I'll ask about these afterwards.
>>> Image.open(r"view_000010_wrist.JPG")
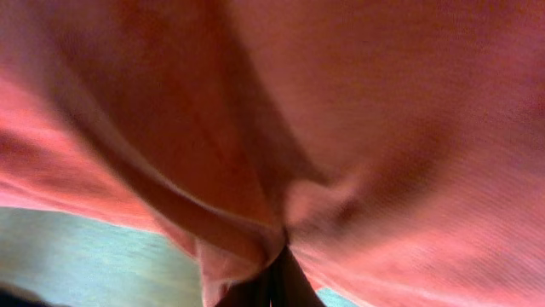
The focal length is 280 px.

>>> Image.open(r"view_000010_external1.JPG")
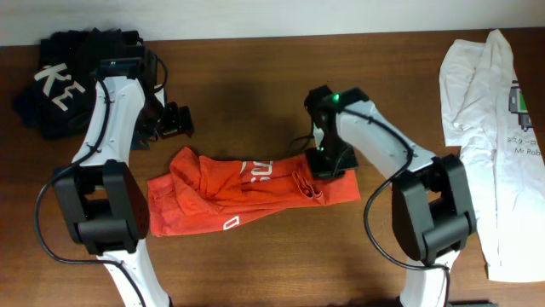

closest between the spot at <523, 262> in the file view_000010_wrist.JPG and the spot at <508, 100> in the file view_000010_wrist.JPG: spot at <508, 100> in the file view_000010_wrist.JPG
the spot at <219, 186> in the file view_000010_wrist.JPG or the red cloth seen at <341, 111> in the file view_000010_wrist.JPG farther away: spot at <219, 186> in the file view_000010_wrist.JPG
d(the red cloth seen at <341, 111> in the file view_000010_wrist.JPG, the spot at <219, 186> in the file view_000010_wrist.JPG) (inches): 2.0
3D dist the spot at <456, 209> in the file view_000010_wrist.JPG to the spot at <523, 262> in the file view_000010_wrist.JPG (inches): 1.2
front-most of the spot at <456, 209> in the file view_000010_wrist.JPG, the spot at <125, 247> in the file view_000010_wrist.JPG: spot at <456, 209> in the file view_000010_wrist.JPG
